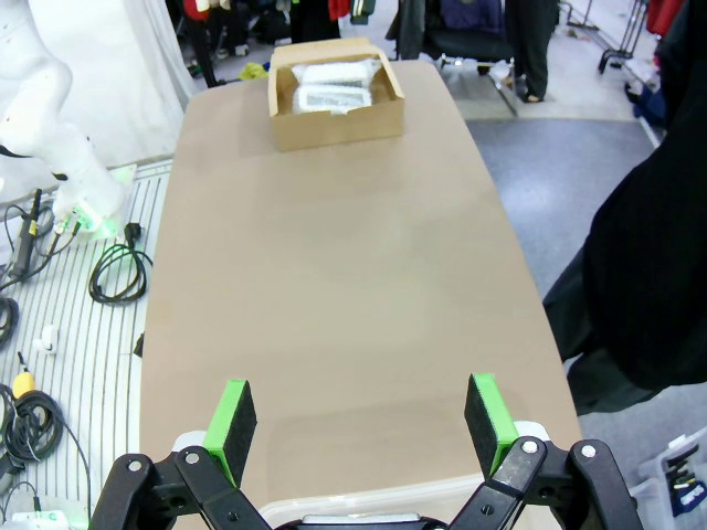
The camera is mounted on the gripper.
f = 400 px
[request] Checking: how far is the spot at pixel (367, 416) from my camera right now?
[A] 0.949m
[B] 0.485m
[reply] B
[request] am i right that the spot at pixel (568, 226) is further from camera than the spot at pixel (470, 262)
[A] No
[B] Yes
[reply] B
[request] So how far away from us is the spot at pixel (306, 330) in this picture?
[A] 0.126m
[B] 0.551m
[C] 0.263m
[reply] B
